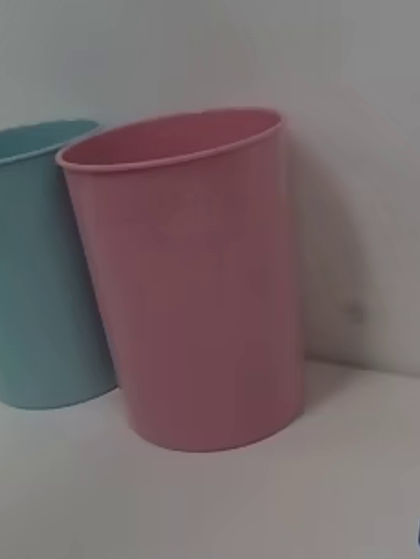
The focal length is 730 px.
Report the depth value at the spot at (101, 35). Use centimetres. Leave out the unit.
62.4
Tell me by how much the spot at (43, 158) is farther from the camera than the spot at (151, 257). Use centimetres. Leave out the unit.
7.4
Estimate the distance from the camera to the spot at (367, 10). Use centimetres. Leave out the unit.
50.2
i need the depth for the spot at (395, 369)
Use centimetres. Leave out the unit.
60.2
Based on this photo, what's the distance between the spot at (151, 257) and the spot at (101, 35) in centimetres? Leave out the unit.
25.1
